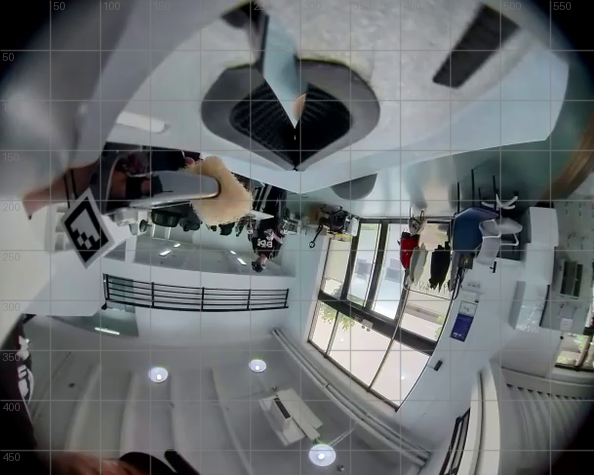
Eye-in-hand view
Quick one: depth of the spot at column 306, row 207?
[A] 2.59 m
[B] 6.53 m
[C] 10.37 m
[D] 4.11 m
D
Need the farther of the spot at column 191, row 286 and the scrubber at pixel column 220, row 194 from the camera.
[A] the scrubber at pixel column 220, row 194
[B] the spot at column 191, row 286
B
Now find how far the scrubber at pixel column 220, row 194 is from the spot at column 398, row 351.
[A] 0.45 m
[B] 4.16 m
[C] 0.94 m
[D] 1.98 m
B
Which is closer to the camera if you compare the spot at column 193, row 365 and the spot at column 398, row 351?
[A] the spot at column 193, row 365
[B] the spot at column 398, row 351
B
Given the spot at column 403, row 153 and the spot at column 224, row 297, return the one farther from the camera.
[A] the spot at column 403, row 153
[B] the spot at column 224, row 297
B
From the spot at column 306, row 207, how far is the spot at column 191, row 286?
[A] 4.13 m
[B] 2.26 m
A
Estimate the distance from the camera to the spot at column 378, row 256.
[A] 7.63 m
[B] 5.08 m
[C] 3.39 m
C
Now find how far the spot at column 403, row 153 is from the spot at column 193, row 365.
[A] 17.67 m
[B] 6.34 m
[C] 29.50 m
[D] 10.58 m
B
